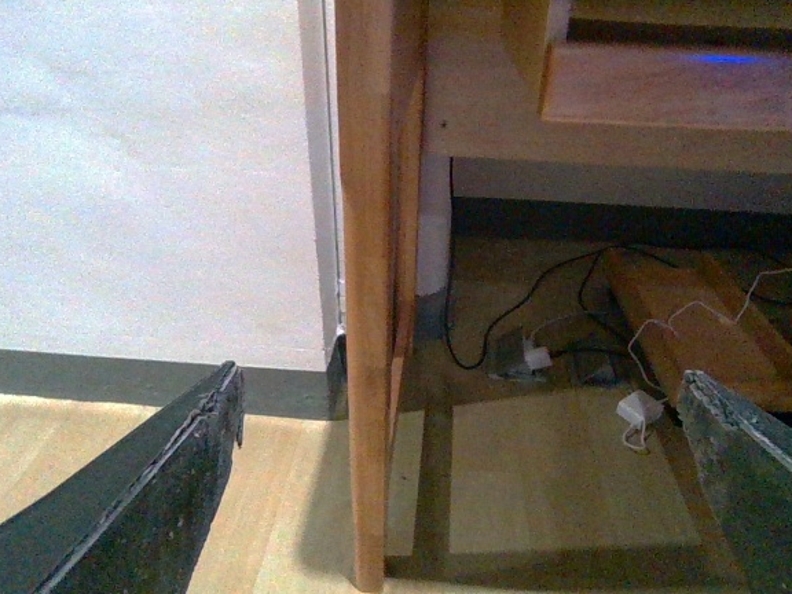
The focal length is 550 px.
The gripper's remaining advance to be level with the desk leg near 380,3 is 29.2 cm.
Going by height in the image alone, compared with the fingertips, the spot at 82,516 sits lower.
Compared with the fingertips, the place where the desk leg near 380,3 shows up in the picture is higher.
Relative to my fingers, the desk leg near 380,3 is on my left.
